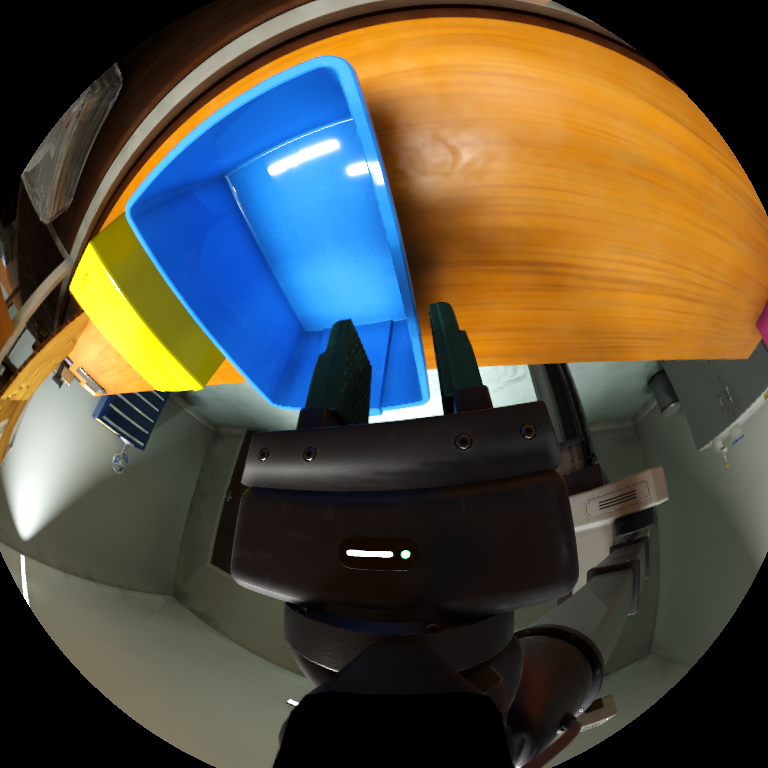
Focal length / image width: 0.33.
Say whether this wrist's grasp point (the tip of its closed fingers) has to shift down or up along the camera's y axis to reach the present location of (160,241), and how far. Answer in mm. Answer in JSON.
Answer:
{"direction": "up", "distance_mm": 106}

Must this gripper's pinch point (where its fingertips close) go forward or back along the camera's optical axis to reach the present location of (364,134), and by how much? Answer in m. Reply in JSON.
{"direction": "back", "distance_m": 0.047}

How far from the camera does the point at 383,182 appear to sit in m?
0.105

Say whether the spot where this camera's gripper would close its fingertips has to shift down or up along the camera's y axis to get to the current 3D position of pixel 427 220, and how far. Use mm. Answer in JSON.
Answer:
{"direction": "up", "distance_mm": 154}

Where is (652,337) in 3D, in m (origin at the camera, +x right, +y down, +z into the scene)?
(0.501, -0.087, 0.272)

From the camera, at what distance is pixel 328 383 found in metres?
0.094

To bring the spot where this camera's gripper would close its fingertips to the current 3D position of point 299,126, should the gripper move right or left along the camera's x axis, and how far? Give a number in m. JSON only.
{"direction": "left", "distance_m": 0.082}

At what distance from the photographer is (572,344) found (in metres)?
0.336

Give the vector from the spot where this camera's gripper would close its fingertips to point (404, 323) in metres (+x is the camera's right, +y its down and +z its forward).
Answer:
(0.022, -0.061, 0.216)

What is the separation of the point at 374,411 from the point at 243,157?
0.327 metres

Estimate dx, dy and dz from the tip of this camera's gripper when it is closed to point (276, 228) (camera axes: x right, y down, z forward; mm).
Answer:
(-137, -165, 117)

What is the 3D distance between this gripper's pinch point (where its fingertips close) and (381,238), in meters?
0.190

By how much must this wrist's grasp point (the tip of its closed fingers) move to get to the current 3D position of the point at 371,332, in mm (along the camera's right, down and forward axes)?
(-25, -50, 224)

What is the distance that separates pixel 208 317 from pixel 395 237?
0.205 m

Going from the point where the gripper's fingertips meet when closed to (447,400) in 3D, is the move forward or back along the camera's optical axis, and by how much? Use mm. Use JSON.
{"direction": "back", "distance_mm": 48}

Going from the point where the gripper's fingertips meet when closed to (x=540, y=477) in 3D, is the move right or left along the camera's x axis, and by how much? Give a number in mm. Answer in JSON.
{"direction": "right", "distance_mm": 31}

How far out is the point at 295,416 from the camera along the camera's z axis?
263.7 cm

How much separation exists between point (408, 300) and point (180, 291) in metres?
0.212

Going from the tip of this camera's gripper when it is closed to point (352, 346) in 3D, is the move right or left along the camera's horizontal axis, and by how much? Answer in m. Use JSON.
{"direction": "left", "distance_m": 0.021}

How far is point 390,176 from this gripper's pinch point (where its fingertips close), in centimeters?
19.8
